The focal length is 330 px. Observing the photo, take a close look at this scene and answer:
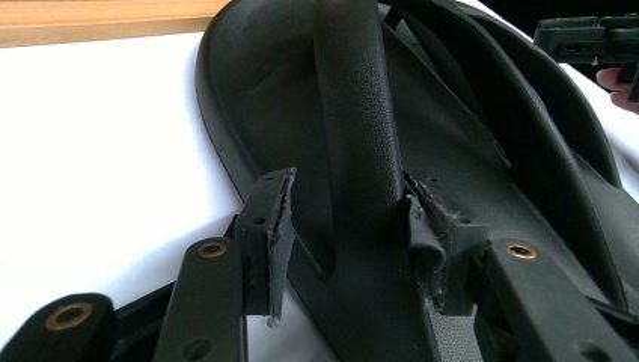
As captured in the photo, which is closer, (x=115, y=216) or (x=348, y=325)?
(x=348, y=325)

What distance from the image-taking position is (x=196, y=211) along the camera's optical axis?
5.19 inches

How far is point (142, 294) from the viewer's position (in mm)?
109

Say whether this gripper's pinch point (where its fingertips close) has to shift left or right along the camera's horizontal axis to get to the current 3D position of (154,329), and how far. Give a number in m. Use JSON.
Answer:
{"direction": "left", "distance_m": 0.040}

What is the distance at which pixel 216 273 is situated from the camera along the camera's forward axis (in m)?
0.06

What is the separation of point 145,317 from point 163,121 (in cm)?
11.1

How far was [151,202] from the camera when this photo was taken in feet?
0.42

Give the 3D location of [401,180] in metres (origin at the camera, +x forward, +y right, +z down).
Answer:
(0.090, 0.023, 0.000)

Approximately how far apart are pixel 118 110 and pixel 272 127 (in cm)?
6.9

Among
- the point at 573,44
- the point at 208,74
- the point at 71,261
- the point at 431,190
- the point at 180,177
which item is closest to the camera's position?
the point at 431,190

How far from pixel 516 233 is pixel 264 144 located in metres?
0.14

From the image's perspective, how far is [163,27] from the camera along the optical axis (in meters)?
0.18

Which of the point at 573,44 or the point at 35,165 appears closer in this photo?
the point at 35,165

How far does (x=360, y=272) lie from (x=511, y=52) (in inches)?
7.47

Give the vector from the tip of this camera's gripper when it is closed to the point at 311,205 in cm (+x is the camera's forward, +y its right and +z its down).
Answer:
(1.3, -1.3, 0.2)

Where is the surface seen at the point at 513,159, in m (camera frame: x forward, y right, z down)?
(0.192, 0.114, -0.013)

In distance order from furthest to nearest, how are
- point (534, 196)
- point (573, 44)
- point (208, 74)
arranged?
point (573, 44)
point (534, 196)
point (208, 74)

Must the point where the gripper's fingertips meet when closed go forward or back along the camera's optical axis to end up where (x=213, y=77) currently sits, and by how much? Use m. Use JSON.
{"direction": "forward", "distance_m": 0.047}

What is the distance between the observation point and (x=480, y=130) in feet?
0.67

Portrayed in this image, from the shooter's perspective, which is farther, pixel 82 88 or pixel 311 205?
pixel 82 88

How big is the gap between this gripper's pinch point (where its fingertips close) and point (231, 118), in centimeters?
7.0

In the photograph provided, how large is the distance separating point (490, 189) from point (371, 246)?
12.6 centimetres

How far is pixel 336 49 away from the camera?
9.4cm

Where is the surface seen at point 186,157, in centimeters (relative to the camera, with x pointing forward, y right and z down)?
(14.4, -5.9, -1.0)

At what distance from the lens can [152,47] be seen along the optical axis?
17.7 cm

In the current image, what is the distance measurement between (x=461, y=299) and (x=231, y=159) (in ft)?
0.34

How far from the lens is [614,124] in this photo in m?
0.33
